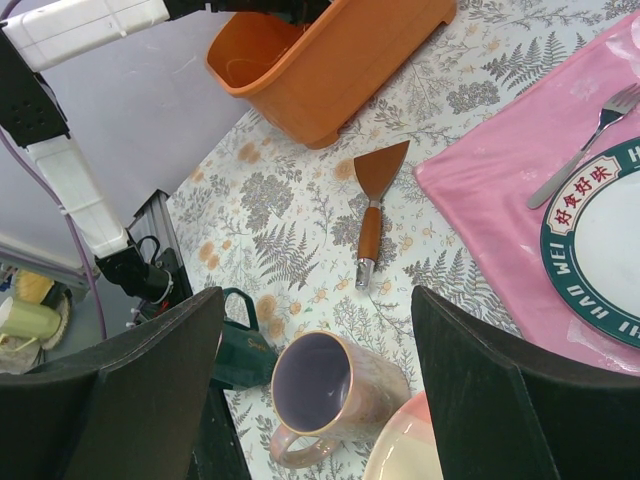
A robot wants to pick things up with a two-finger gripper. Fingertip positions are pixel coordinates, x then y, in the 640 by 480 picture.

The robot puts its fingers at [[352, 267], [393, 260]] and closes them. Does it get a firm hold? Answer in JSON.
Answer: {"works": true}

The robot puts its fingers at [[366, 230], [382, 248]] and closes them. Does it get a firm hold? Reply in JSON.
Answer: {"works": false, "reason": "too_narrow"}

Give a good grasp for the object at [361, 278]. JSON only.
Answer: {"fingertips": [[354, 253], [395, 241]]}

